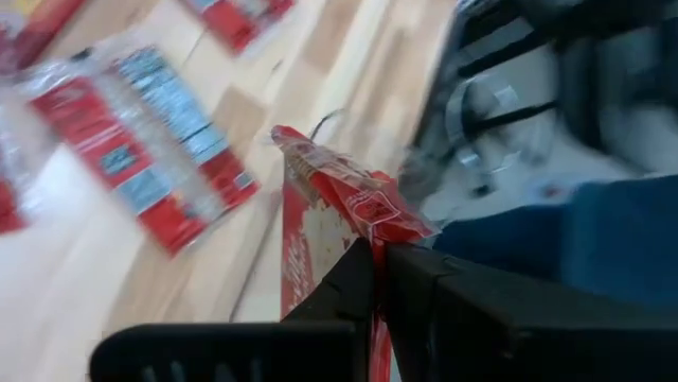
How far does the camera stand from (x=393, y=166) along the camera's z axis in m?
0.472

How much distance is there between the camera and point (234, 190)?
0.351m

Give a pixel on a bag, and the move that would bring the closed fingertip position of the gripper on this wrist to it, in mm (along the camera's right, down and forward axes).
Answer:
(360, 229), offset (-4, -8, -3)

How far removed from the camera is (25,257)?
256mm

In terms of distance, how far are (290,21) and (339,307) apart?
408mm

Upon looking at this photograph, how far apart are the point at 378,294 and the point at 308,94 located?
35.6 centimetres

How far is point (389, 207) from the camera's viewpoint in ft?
0.358

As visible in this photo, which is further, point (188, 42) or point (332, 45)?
point (332, 45)

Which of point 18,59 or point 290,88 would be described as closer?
point 18,59

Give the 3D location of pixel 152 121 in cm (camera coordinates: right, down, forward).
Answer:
(-17.4, -6.7, 31.1)

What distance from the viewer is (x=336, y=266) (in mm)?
83

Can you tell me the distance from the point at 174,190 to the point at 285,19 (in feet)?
0.761

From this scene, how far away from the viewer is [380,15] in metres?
0.478

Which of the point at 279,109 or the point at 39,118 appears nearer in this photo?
the point at 39,118

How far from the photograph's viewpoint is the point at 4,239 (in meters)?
0.251

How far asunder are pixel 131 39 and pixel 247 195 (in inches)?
6.99

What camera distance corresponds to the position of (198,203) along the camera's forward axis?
0.330 m

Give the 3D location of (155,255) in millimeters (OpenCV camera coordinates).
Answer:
(-167, 54, 305)
